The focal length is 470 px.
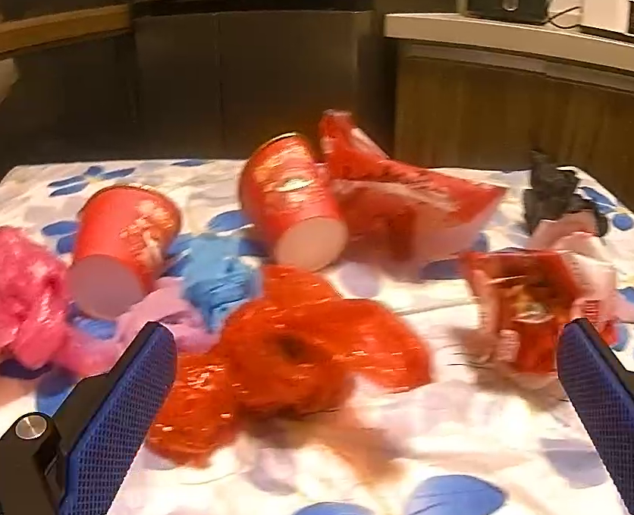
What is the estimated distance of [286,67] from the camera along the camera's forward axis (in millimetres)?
921

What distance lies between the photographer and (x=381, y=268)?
33.1 centimetres

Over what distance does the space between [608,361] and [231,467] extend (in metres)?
0.165

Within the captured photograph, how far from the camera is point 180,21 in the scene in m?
1.016

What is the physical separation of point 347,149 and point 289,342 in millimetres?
168

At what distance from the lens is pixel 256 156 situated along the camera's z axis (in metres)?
0.343

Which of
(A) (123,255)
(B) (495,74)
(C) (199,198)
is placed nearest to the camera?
(A) (123,255)

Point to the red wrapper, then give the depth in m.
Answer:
(525, 304), 0.223 m

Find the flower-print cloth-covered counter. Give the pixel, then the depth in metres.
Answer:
[407,463], 0.198 metres

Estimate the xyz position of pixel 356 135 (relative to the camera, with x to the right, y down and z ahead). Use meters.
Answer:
(0.031, -0.099, 0.370)

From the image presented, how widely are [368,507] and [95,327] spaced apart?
18.9cm

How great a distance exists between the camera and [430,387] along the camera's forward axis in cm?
23.7

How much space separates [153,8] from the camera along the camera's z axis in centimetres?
106.2

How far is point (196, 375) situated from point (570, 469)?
17.8 centimetres

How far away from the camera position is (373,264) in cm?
33.5

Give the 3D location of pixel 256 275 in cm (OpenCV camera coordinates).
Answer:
(-3.6, 1.1, 27.8)

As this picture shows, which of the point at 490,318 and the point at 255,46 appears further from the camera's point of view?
the point at 255,46

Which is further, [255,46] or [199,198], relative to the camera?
[255,46]

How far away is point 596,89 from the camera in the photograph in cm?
73.3
